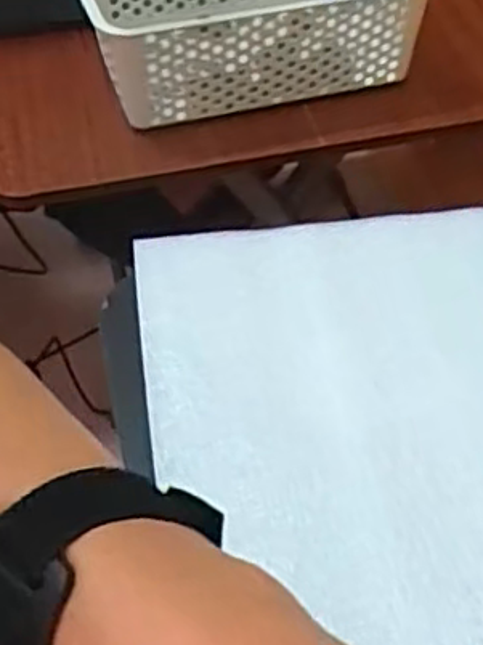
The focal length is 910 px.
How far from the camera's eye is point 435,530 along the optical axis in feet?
1.08

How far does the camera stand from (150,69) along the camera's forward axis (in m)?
0.76

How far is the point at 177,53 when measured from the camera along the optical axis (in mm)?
756

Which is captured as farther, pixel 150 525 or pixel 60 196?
pixel 60 196

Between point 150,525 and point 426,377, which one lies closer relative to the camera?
point 150,525

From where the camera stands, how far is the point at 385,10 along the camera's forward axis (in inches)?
30.61

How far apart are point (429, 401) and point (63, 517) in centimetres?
18.2

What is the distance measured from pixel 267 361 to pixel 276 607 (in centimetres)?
16.4

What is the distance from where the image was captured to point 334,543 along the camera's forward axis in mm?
332

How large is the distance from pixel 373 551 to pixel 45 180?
1.757ft

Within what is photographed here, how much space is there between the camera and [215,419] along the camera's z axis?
363mm

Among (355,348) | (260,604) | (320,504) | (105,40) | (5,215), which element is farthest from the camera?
(5,215)

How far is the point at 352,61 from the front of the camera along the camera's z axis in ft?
2.69

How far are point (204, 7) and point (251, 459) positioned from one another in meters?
0.71

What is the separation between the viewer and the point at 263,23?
0.75 metres

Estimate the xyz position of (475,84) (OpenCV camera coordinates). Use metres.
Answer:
(0.227, -0.231, 0.858)

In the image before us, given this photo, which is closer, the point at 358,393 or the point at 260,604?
the point at 260,604

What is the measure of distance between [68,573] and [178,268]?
0.21 meters

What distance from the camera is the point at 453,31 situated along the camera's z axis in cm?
89.7

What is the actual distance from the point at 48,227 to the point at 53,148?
12.12 inches

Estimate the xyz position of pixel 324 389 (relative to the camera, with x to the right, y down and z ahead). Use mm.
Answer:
(34, 27, 371)

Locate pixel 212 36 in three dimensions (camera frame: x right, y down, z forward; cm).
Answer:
(-2.4, -23.9, 74.8)

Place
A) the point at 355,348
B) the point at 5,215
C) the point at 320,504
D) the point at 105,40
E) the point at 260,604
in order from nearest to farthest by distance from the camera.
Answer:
the point at 260,604 < the point at 320,504 < the point at 355,348 < the point at 105,40 < the point at 5,215
